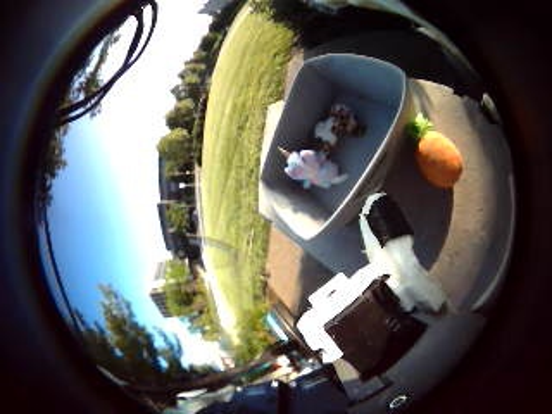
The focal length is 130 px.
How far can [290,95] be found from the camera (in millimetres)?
244

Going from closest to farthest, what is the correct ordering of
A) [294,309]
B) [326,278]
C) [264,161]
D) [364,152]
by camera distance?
[364,152], [264,161], [326,278], [294,309]

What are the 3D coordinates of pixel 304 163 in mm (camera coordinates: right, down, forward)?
(66, -94, 289)

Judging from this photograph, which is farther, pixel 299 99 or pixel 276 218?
pixel 276 218

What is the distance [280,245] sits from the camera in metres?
1.581

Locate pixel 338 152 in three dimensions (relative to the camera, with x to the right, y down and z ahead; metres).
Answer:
(0.172, -0.141, 0.322)

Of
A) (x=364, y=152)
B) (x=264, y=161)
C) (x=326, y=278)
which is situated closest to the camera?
(x=364, y=152)

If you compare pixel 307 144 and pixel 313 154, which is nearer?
pixel 313 154

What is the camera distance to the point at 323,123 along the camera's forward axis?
29.2 cm

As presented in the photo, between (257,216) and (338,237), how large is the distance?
1605mm

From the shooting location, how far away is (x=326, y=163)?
314 millimetres

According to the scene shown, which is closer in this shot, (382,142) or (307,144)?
(382,142)

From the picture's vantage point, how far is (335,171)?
31.9 centimetres

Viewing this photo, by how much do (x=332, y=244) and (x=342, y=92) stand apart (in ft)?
1.496

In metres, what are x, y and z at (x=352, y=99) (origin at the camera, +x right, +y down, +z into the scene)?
(0.204, -0.278, 0.252)

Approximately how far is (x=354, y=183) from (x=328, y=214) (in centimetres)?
11.0

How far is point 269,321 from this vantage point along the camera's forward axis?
0.416 metres

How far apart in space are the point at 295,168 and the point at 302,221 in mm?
126

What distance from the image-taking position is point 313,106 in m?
0.282

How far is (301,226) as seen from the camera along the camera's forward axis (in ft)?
0.942

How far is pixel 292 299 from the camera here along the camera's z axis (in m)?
1.487

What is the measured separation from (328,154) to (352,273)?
14.24 inches

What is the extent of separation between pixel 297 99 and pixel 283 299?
2.153 meters
